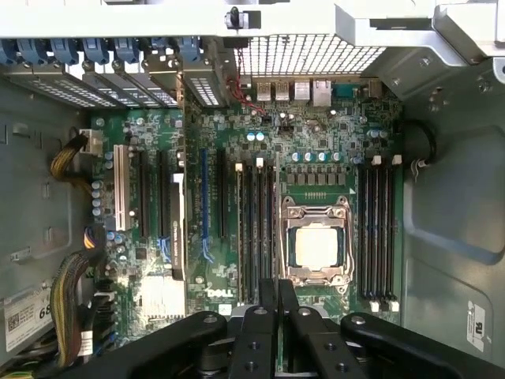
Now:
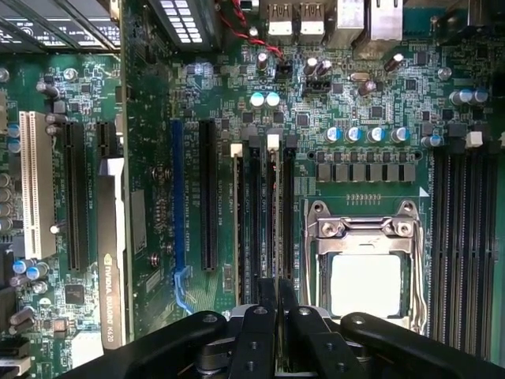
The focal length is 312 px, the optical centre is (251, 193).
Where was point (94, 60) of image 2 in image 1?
[154, 113]
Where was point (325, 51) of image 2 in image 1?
[291, 107]
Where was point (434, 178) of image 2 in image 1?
[358, 182]
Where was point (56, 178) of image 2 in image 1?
[130, 183]
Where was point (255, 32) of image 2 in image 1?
[249, 98]
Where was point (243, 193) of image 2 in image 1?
[242, 191]
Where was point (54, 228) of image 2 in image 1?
[132, 212]
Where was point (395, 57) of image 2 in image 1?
[331, 112]
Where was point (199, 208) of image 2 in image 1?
[216, 200]
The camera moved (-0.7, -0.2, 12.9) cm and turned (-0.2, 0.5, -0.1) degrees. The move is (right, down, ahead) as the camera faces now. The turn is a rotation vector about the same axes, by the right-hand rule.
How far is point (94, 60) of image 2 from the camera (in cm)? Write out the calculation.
Match in image 1: (154, 113)
Lens distortion: small
Without the rotation = (154, 113) rotated by (0.2, -0.5, 0.1) degrees = (151, 111)
Shift in x = 151 - 94 = 57 px
Pixels from centre = 151 - 251 = -100 px
Depth = (focal length × move right - pixels from centre × move ahead) / shift = (312 × (-0.7) - (-100) × 12.9) / 57 = (-218.4 - (-1290)) / 57 = 1071.6 / 57 = 18.8 cm
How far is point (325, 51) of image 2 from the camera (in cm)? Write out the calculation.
Match in image 1: (291, 107)
Lens distortion: small
Without the rotation = (291, 107) rotated by (0.2, -0.5, 0.1) degrees = (288, 106)
Shift in y = 106 - 51 = 55 px
Pixels from centre = 106 - 193 = -87 px
Depth = (focal length × move down - pixels from centre × move ahead) / shift = (312 × (-0.2) - (-87) × 12.9) / 55 = (-62.4 - (-1122.3)) / 55 = 1059.9 / 55 = 19.3 cm
